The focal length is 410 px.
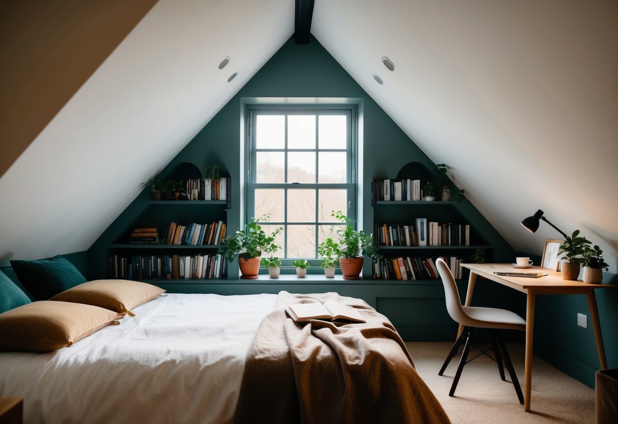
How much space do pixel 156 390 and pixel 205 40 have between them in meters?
2.18

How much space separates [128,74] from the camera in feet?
7.66

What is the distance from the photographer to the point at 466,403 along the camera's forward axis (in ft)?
8.93

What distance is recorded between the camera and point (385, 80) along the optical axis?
11.6 feet

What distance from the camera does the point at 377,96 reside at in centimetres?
400

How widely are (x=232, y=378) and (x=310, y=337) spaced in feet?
1.68

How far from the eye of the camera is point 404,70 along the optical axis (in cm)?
316

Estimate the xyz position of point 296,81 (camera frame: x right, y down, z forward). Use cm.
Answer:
(-13, -132, 415)

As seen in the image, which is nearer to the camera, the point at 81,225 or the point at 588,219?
the point at 588,219

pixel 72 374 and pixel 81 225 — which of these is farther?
pixel 81 225

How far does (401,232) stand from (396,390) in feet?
8.26

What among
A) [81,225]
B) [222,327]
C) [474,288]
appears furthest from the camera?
[474,288]

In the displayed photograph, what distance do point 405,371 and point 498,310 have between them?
5.32 ft

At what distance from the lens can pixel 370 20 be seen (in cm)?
296

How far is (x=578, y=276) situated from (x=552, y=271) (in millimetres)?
188

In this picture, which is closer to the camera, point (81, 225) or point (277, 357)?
point (277, 357)

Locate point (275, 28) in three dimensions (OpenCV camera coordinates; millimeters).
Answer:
(-295, -1613, 3600)

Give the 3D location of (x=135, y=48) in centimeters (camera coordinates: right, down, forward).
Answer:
(-93, -88, 220)

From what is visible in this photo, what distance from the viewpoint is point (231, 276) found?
4008 mm

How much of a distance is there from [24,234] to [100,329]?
0.97 m

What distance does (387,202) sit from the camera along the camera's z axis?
13.4 ft

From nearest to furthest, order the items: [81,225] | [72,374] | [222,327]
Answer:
1. [72,374]
2. [222,327]
3. [81,225]

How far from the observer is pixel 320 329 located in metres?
2.29
